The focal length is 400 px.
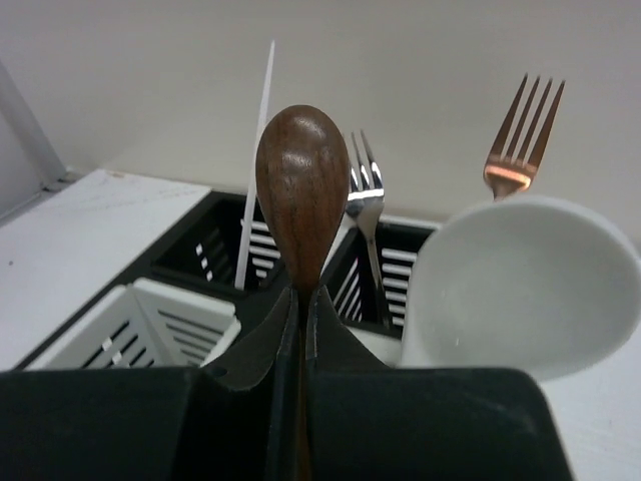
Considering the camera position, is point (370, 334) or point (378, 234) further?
point (378, 234)

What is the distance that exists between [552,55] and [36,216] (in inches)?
25.42

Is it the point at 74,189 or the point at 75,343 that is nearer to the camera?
the point at 75,343

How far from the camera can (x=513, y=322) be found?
13.3cm

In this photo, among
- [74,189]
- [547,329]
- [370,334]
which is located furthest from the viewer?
[74,189]

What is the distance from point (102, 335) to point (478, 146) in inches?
13.73

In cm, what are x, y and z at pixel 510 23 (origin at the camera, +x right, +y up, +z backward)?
(14.8, 17.4, -30.9)

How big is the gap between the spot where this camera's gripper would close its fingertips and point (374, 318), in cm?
13.2

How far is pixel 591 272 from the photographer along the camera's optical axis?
11.3cm

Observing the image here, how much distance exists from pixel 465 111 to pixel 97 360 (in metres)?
0.35

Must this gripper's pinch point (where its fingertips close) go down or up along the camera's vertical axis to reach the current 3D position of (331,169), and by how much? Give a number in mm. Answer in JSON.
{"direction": "up", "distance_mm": 43}

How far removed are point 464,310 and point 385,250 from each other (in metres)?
0.11

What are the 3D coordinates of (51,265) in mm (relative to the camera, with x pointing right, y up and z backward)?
(-321, -26, -464)

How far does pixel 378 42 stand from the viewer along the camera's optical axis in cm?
35.7

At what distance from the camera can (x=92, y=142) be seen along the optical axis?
616 millimetres

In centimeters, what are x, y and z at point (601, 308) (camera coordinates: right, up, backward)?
(8.2, -1.9, -11.5)

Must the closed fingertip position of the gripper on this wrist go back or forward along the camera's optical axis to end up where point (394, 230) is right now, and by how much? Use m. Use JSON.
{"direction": "forward", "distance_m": 0.092}

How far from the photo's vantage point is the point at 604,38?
0.29m

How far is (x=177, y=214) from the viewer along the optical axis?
51.9 centimetres

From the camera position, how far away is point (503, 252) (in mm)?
128

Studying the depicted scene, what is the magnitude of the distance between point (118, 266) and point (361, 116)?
0.32m

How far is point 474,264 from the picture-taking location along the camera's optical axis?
135 mm

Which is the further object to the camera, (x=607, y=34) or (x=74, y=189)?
(x=74, y=189)

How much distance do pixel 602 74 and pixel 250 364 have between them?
0.36m

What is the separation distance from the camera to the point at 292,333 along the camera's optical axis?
9.7 centimetres

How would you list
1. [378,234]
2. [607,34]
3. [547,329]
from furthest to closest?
[607,34], [378,234], [547,329]

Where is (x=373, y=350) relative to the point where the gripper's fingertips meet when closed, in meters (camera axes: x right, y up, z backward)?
(0.028, -0.028, -0.026)
